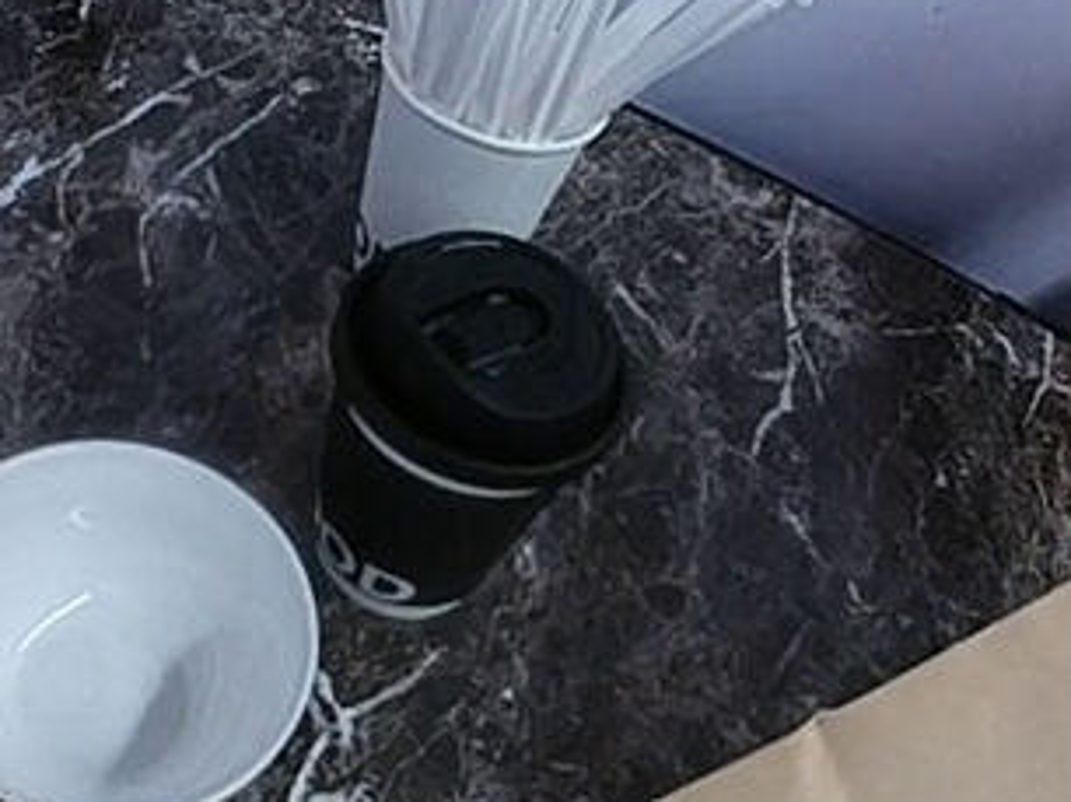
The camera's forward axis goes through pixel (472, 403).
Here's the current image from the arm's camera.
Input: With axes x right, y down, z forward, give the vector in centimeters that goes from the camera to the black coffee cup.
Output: [0.1, -1.3, 33.0]
